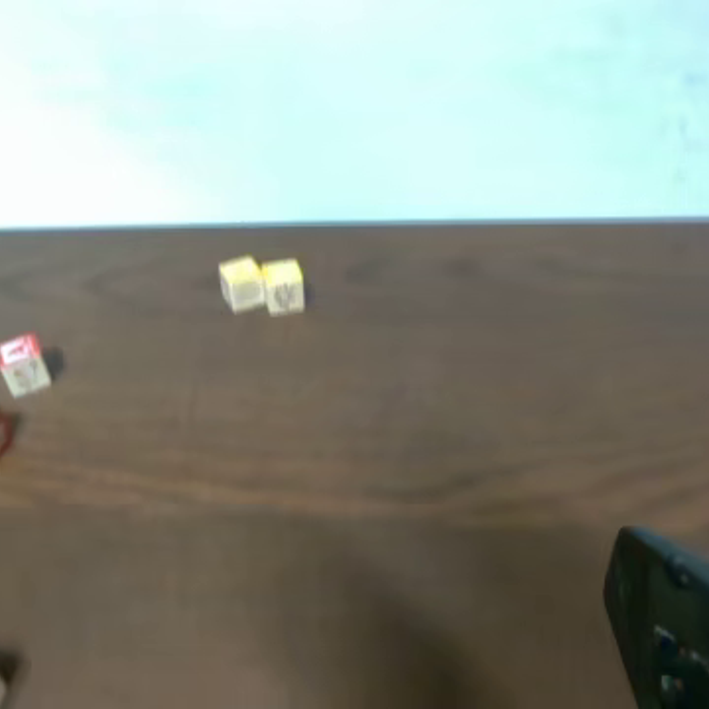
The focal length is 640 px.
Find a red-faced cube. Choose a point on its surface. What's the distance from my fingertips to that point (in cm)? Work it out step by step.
Where the fingertips would meet: at (276, 586), depth ≈ 9.5 cm
Red-faced cube: at (18, 355), depth ≈ 45.8 cm
Forward = object depth − fingertip depth = 45.8 − 9.5 = 36.3 cm
Right of the fingertips ≈ -18.6 cm
Down from the fingertips ≈ -3.2 cm
Total distance = √(forward² + right² + down²) = √(36.3² + (-18.6)² + (-3.2)²) = 40.9 cm
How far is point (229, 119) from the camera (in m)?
0.558
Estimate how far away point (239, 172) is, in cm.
58.9
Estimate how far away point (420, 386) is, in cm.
44.1
